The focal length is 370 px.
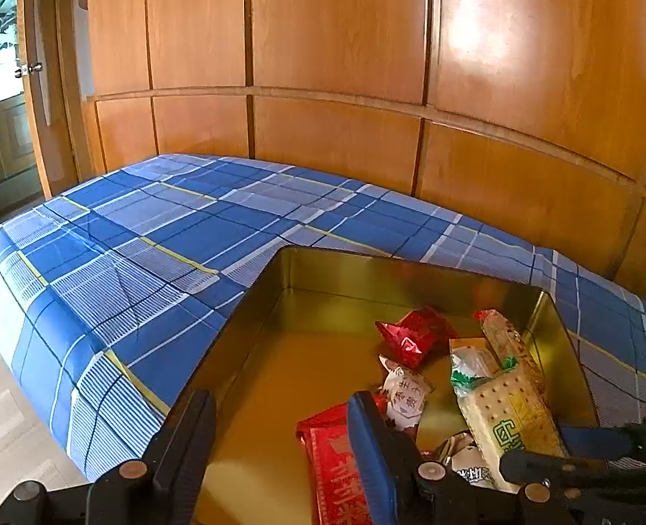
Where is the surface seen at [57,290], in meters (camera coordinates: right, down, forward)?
(-0.318, 0.026, 0.358)

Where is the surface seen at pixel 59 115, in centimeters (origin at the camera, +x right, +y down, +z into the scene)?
(-175.6, -108.0, 191.1)

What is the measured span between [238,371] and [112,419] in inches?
4.47

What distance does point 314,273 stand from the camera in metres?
0.37

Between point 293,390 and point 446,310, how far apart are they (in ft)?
0.59

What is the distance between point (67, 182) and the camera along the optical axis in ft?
6.45

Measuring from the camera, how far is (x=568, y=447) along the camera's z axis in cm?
16.7

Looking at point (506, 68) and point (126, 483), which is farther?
point (506, 68)

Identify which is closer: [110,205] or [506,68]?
[506,68]

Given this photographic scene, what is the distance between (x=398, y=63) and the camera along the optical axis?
0.56 m

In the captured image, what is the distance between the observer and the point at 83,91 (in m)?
1.91

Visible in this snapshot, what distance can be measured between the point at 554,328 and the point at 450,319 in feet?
0.36

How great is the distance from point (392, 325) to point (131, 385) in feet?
0.74

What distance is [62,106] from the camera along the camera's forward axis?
6.205 ft

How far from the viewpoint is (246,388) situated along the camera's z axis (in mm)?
271

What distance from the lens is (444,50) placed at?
0.51 metres

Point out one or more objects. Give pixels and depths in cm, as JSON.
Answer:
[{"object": "gold tin", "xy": [259, 316], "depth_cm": 32.0}, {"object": "bed", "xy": [139, 250], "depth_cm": 44.5}]

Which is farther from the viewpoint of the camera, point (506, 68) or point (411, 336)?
point (506, 68)
